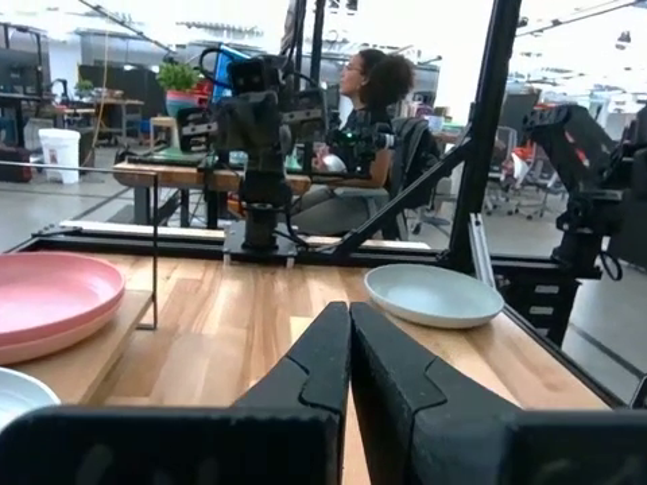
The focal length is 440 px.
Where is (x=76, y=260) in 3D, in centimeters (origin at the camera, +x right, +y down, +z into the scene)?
(-29.5, 2.2, 51.0)

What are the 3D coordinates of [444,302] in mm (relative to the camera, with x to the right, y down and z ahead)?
(175, 87, 639)

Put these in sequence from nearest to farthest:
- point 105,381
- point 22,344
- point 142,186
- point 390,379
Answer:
1. point 390,379
2. point 22,344
3. point 105,381
4. point 142,186

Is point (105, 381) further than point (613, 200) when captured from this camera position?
No

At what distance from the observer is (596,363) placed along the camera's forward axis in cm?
225.2

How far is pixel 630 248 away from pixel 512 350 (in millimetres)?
3910

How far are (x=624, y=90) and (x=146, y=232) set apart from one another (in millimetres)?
5562

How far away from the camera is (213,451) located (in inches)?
1.35

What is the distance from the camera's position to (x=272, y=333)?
51.4 cm

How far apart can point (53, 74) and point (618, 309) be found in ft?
18.07

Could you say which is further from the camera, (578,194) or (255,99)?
(578,194)

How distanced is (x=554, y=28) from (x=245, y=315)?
530.8 centimetres

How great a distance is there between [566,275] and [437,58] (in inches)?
168.12

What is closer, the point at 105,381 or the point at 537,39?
the point at 105,381

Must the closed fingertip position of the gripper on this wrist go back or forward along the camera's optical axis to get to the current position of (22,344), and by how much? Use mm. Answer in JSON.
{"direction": "forward", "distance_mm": 231}

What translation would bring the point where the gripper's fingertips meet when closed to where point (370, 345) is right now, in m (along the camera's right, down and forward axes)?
(0.001, -0.001, -0.029)

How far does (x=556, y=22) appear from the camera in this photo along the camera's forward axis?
4.58 m

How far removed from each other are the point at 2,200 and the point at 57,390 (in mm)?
4178

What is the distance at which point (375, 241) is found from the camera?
845mm

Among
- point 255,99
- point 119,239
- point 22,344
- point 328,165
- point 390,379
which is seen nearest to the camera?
point 390,379

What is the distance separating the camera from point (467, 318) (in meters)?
0.55

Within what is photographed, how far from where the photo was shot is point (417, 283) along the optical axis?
2.245 ft

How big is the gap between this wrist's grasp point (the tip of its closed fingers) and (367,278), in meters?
0.55

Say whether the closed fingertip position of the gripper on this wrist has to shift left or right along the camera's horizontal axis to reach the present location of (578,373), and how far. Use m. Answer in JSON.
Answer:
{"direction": "right", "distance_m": 0.276}

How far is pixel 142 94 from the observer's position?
14.975 ft

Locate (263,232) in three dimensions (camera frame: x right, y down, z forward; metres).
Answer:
(-0.102, -0.017, 0.736)

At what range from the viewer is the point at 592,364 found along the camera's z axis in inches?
87.99
